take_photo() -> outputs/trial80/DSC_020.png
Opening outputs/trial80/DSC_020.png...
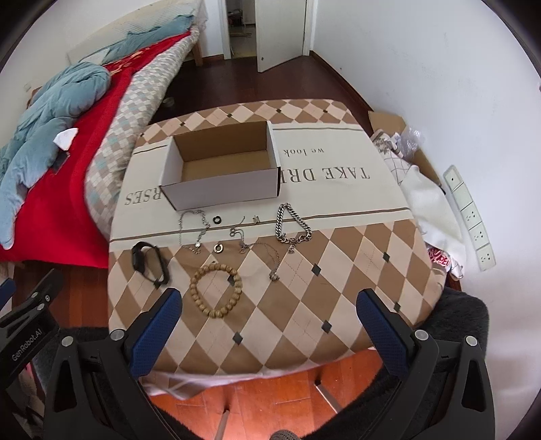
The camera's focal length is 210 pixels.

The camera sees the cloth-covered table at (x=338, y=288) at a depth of 282mm.
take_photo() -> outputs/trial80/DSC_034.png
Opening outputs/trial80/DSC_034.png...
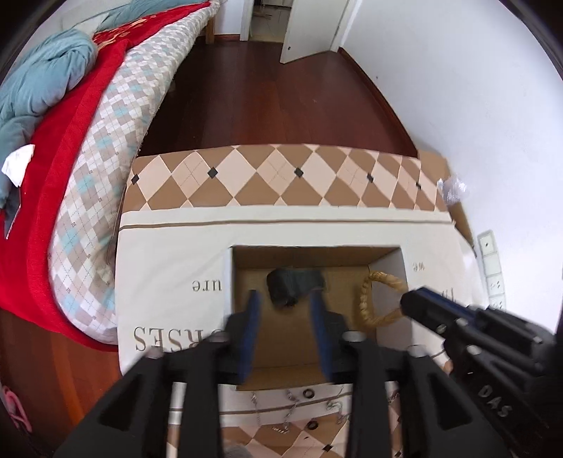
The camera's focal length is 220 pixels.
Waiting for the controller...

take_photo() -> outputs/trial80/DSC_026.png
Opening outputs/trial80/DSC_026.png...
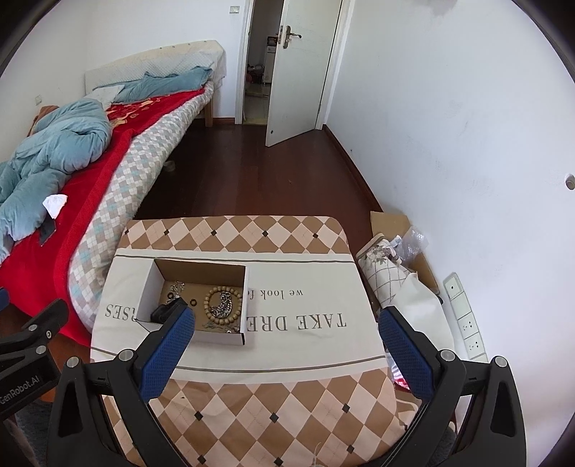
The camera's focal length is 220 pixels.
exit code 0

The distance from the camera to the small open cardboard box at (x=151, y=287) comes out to 339mm.
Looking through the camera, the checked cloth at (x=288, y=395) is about 302mm away.
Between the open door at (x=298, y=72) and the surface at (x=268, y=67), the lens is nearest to the open door at (x=298, y=72).
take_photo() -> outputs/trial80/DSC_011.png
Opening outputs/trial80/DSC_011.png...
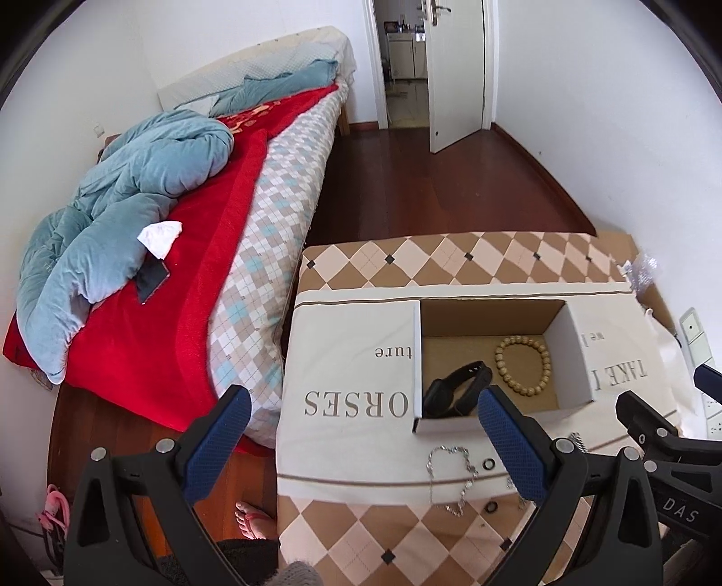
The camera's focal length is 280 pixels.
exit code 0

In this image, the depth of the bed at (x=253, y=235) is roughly 457mm.
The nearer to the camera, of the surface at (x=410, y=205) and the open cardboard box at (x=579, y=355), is the open cardboard box at (x=579, y=355).
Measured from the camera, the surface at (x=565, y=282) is 346mm away.
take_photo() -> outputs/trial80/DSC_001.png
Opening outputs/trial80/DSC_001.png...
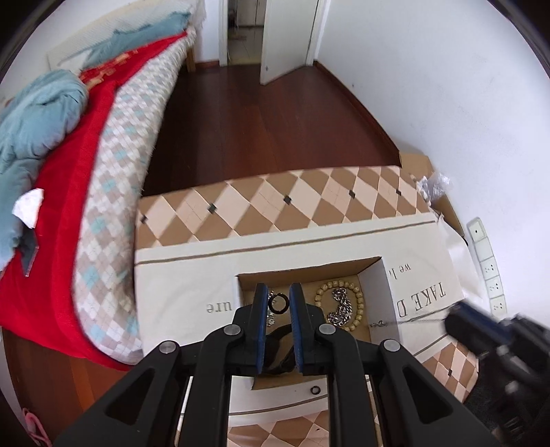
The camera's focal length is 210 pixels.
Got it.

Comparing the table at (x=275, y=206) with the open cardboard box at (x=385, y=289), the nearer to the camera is the open cardboard box.
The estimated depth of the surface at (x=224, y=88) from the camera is 1283mm.
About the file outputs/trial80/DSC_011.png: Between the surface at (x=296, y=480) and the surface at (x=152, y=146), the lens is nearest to the surface at (x=296, y=480).
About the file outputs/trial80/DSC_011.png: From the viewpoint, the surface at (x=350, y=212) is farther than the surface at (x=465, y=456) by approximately 1002mm.
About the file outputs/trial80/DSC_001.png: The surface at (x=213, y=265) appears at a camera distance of 283mm.
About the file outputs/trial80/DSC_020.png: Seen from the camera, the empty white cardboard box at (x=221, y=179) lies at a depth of 289mm.
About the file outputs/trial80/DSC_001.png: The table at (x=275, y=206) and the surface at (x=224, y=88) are 1467mm apart.
